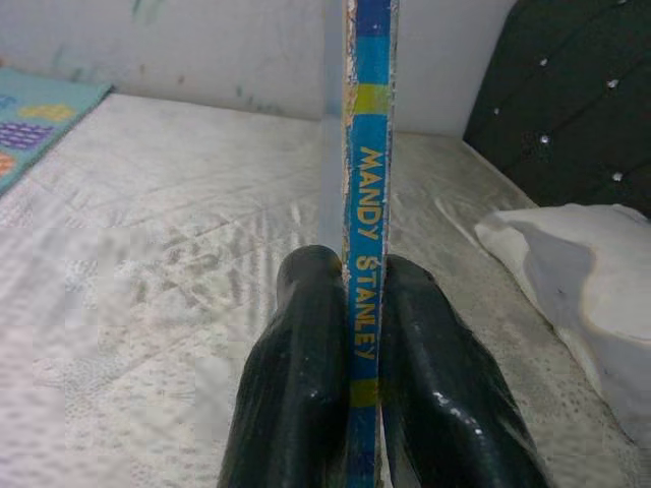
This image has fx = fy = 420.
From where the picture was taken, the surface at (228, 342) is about 573 mm away.
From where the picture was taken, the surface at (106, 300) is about 597 mm away.
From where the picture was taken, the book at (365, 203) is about 73 mm away.
